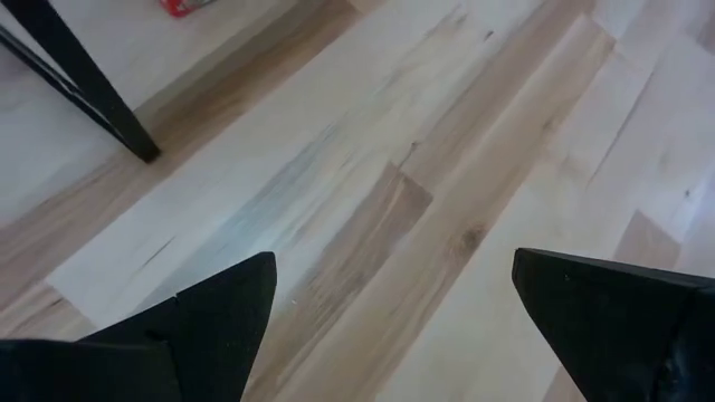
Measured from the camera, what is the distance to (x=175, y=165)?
0.710 feet

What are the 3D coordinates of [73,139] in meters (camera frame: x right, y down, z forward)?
(-0.164, -0.037, 0.204)

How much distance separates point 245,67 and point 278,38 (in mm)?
34

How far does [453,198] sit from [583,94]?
0.539 ft

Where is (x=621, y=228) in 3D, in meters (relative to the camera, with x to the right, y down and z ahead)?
(0.199, 0.019, 0.273)

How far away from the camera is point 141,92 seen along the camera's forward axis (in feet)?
0.569

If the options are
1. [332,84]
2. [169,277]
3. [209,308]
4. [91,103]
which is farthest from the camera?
[332,84]

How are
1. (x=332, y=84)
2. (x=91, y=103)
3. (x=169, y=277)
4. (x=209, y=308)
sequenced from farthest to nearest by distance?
1. (x=332, y=84)
2. (x=169, y=277)
3. (x=91, y=103)
4. (x=209, y=308)

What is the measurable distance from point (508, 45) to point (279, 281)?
0.875 ft

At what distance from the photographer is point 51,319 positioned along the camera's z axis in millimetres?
182

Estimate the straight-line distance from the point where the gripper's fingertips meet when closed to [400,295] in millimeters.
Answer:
127

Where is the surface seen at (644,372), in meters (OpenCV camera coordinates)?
(0.050, 0.030, 0.064)

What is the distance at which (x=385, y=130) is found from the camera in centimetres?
25.5

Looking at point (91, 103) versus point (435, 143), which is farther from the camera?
point (435, 143)

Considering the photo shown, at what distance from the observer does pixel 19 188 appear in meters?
0.195

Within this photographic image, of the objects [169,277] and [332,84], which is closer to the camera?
[169,277]

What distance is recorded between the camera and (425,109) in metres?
0.267

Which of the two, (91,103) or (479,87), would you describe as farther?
(479,87)

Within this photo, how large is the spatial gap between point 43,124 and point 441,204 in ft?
0.800

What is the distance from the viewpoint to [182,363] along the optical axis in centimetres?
6.3

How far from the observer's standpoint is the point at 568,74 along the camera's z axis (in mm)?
310

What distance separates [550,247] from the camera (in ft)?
0.838

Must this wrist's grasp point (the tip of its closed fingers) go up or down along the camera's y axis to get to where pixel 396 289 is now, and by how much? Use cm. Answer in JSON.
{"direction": "down", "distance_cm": 3.5}

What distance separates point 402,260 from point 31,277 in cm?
20.4

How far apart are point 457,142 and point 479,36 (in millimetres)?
105

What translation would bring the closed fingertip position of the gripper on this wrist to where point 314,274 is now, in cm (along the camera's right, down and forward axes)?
(-3.8, 2.4, 11.4)

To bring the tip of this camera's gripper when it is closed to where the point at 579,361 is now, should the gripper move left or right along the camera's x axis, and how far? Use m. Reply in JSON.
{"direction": "right", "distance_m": 0.039}
